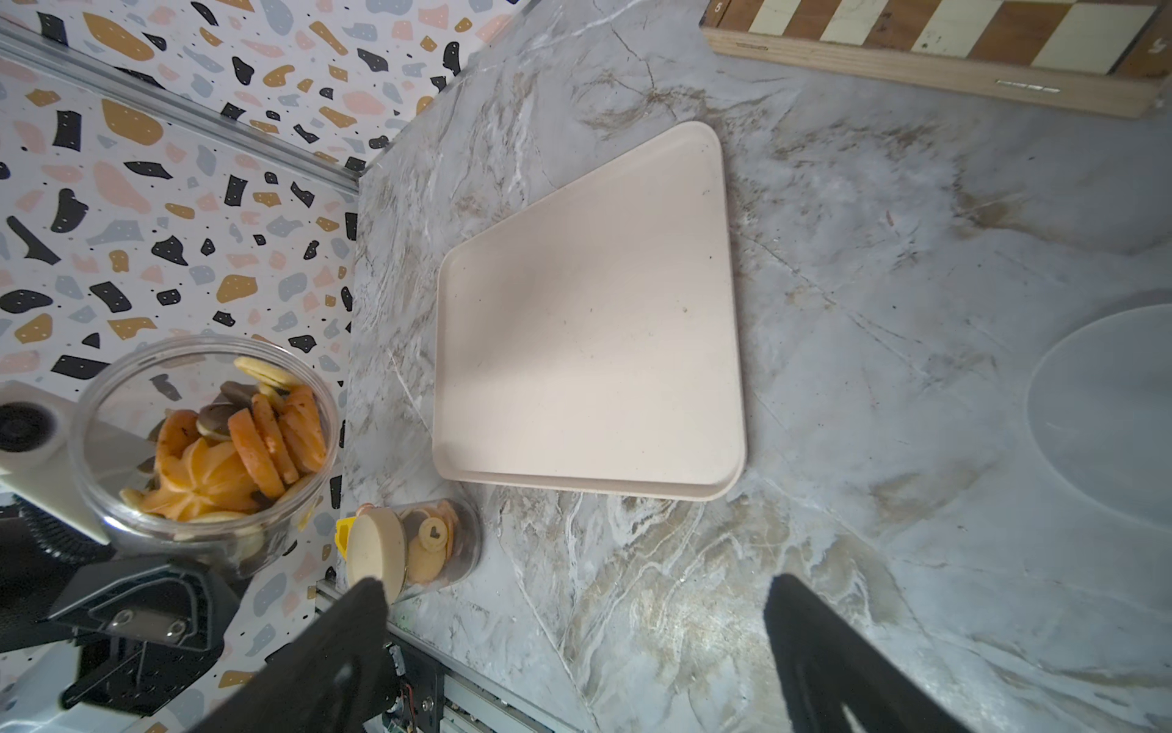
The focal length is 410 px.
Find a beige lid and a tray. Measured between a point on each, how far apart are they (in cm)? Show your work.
Beige lid: at (376, 548), depth ≈ 37.2 cm
Tray: at (588, 362), depth ≈ 36.8 cm
Gap in the image plane ≈ 24.8 cm
Depth gap = 37.2 - 36.8 = 0.4 cm
Total distance = √(gap in the image plane² + depth gap²) = √(24.8² + 0.4²) = 24.8 cm
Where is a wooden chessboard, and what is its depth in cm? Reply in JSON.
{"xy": [983, 32], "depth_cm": 19.7}
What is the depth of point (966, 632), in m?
0.20
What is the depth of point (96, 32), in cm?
54.3
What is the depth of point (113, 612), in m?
0.19
